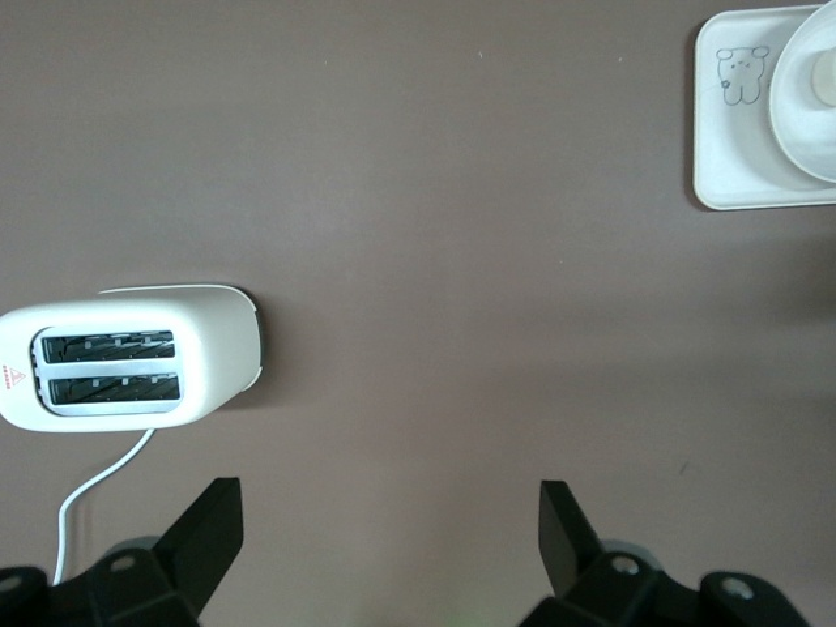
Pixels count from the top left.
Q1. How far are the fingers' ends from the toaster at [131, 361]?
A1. 43.7 centimeters

